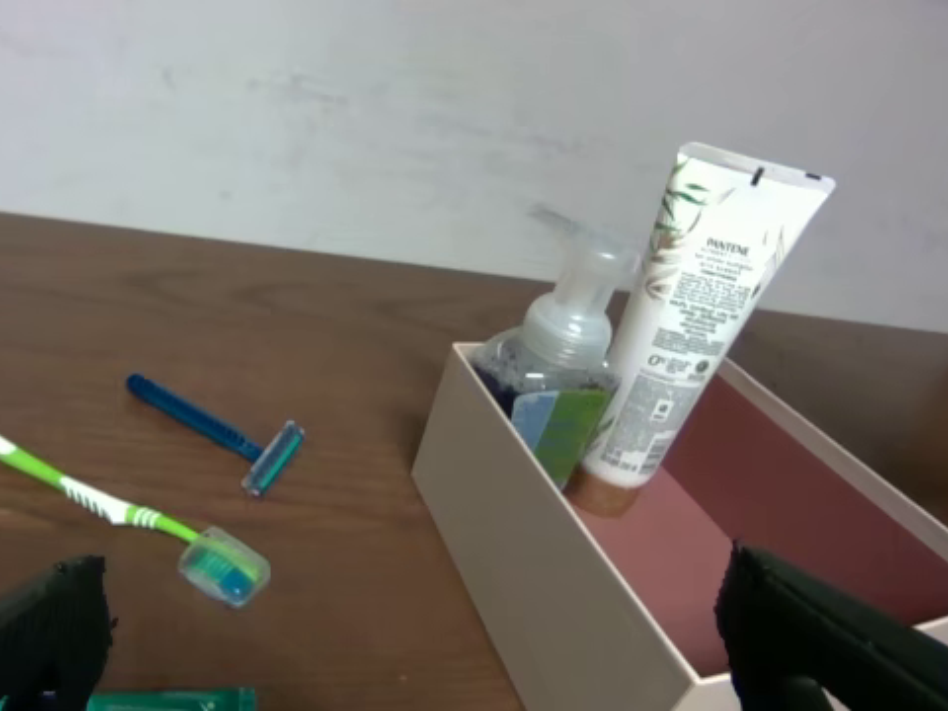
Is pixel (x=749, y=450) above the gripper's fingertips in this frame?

Yes

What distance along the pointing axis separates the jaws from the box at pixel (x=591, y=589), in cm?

9.6 centimeters

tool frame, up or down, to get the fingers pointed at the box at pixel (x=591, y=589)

Down

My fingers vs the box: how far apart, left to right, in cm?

Right: 6.7 centimeters

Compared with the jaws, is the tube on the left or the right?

Right

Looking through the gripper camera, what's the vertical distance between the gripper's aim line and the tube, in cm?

Up: 0.6 centimeters

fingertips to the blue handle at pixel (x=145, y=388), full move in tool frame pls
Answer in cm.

Left: 15.3 centimeters; down: 11.1 centimeters; forward: 26.3 centimeters

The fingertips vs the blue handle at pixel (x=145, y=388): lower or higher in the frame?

Lower

